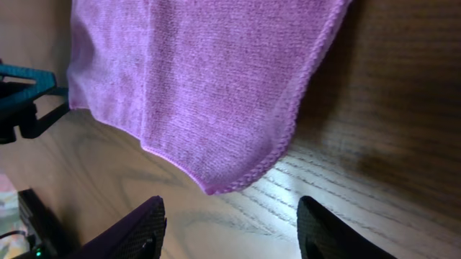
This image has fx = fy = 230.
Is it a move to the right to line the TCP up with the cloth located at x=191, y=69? No
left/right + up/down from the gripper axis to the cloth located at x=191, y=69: Left by 0.026 m, then up by 0.041 m
